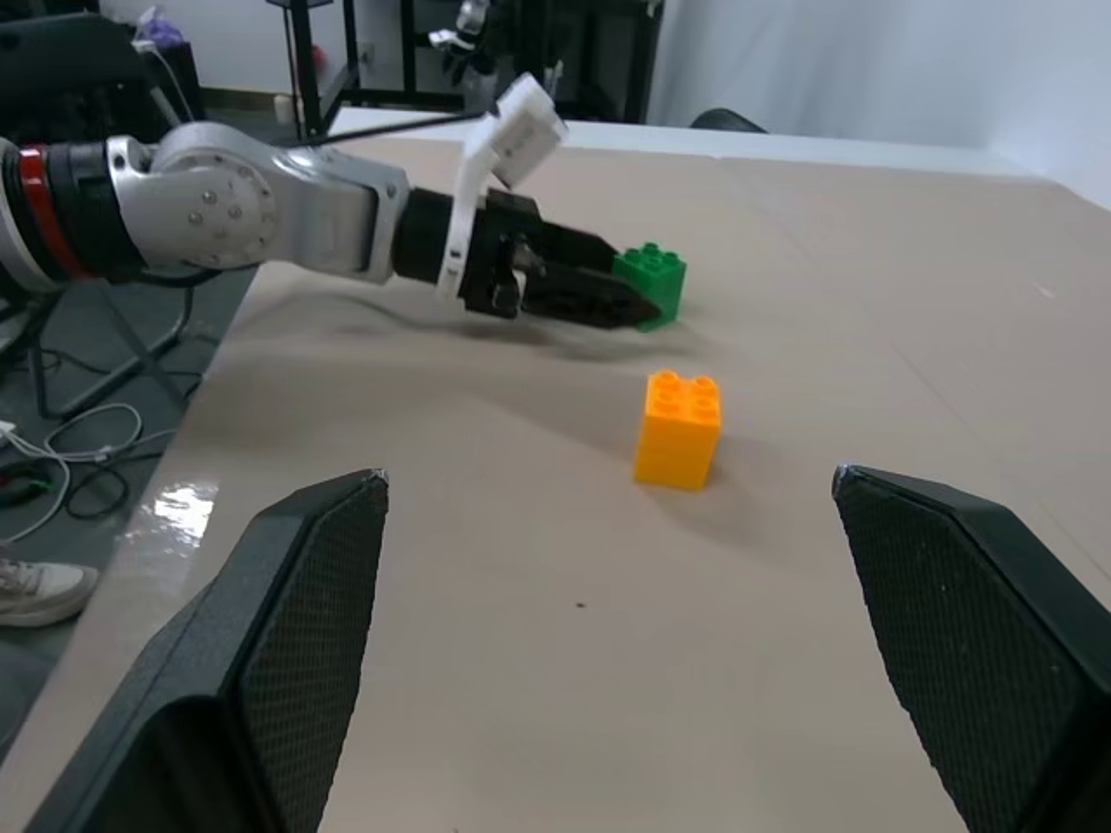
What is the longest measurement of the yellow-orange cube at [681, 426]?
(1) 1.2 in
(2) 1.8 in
2
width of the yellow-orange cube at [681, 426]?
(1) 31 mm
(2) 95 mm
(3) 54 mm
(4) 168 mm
1
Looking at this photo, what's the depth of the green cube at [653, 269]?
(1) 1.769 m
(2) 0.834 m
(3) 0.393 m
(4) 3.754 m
3
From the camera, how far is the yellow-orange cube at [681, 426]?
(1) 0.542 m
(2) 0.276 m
2
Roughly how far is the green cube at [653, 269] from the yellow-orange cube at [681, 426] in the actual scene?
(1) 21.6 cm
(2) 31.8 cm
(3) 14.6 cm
3
